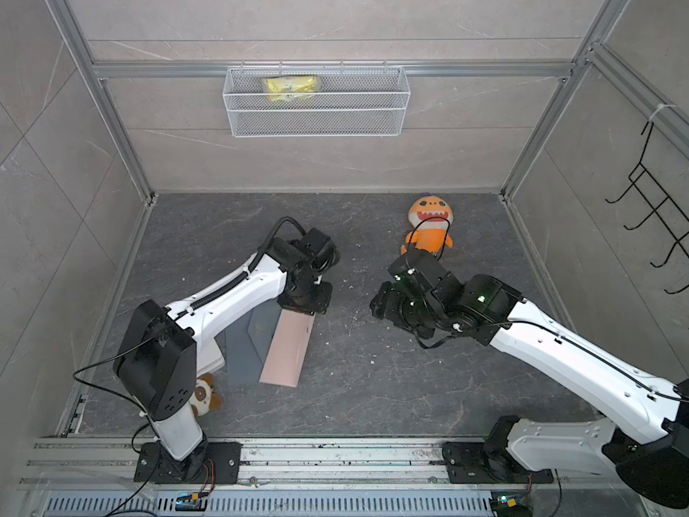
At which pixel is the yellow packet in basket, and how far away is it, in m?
(292, 89), 0.853 m
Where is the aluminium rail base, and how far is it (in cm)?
(62, 477), 74.7 cm
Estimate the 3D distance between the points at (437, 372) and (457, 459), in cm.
17.7
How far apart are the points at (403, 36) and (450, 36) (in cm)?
10.9
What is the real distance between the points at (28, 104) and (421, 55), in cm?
86.9
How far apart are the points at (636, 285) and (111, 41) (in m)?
1.301
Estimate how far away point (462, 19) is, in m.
0.861
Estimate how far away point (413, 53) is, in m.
0.918
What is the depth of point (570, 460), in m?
0.539
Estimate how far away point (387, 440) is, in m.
0.787
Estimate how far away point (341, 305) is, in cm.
97.8
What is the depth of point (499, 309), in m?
0.485
